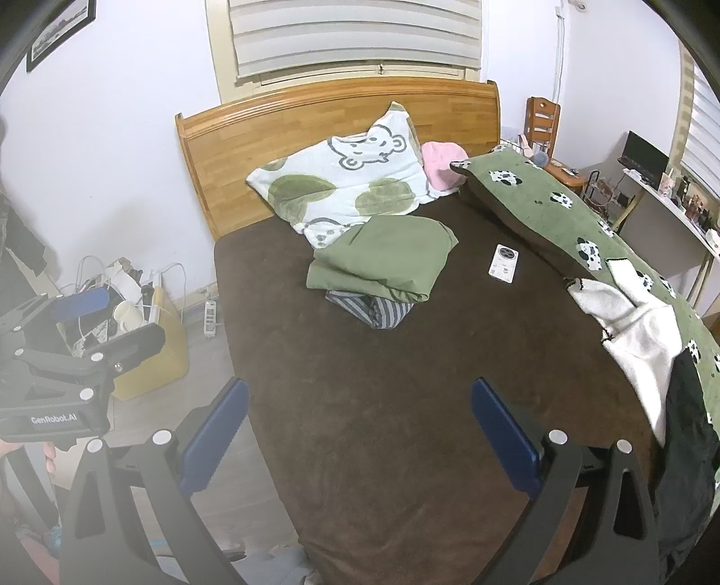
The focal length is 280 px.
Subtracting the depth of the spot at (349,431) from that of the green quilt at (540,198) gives 303mm.
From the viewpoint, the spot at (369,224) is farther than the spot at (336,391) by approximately 175mm.
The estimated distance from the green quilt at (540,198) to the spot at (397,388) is 824mm.
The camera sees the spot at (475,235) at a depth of 862mm.
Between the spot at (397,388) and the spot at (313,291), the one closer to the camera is the spot at (397,388).
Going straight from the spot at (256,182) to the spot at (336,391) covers 723mm.
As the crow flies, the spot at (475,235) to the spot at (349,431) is 726mm.
